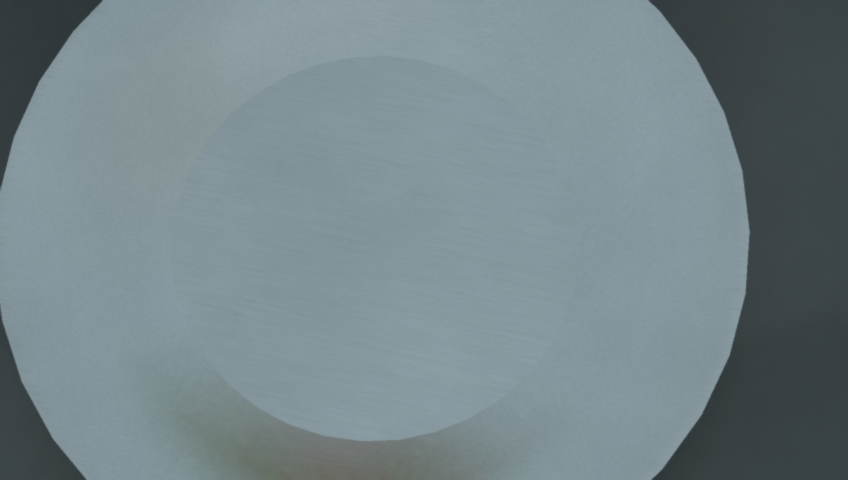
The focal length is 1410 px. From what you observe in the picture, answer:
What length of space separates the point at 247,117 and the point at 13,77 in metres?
0.072

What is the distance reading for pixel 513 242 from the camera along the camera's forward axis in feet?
1.290

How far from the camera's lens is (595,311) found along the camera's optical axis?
0.383 metres

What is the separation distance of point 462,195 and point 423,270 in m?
0.025

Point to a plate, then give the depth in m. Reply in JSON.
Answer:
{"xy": [372, 240], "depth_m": 0.393}

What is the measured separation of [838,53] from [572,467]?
15.3 centimetres

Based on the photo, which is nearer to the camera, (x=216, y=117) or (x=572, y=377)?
(x=572, y=377)

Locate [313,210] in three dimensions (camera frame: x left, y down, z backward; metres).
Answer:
(0.031, -0.008, -0.396)

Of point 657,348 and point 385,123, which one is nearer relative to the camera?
point 657,348

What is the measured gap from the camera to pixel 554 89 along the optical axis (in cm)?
40.4

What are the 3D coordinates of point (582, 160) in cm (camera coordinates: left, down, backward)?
(-4.5, -2.3, -39.8)

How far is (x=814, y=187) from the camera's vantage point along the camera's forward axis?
15.85 inches

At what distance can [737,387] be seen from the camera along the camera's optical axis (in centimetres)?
38.4

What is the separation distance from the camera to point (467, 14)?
410mm

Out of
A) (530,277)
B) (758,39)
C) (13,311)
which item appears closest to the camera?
(13,311)

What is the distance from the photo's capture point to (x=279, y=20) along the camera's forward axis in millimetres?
409

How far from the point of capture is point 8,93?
413 mm

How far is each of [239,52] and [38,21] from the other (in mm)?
64
